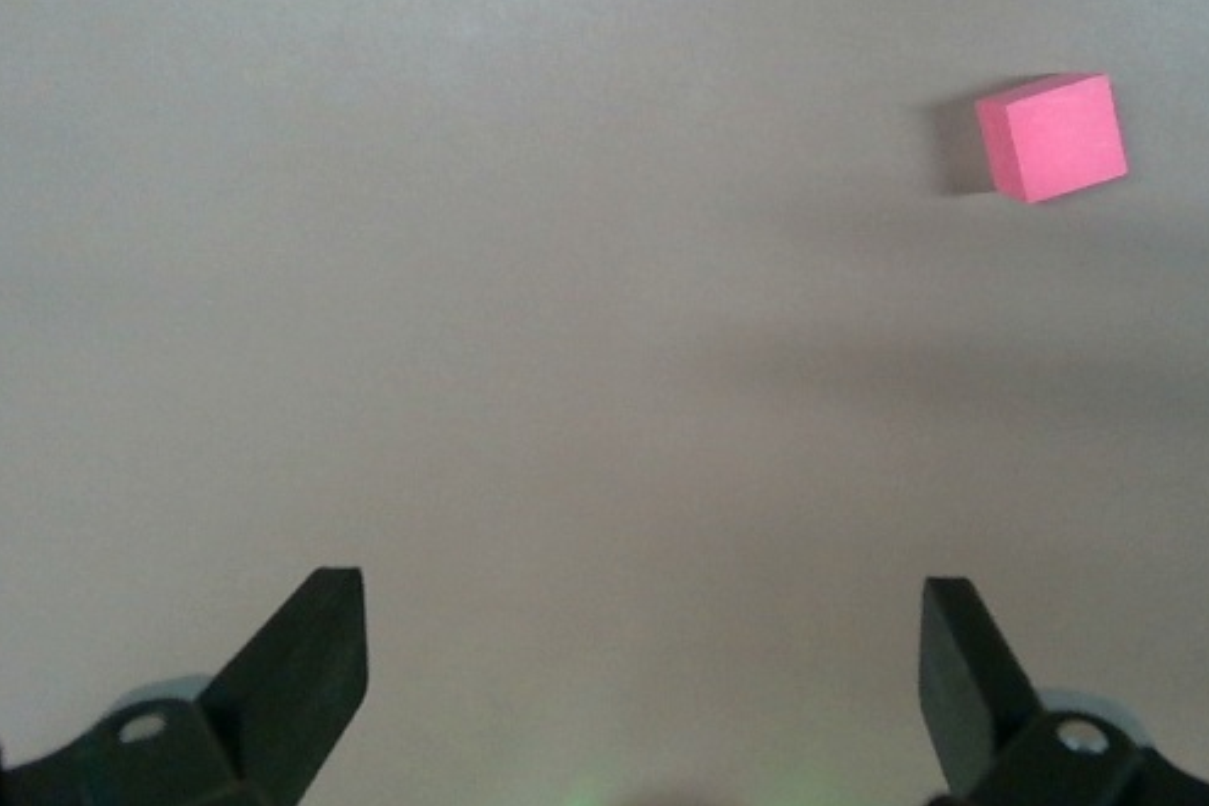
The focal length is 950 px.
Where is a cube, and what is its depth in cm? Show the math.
Position in the image: (1051, 128)
Edges: (987, 153), (1117, 121)
Span in pixels = sqrt((1117 - 987)^2 + (153 - 121)^2) = 134 px
Physical span: about 7.4 cm
Depth = focal length * physical span / span in pixels = 950 * 7.4 / 134 = 52.5 cm
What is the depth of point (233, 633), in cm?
66.4
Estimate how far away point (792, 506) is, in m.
0.64
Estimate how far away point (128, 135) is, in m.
0.59
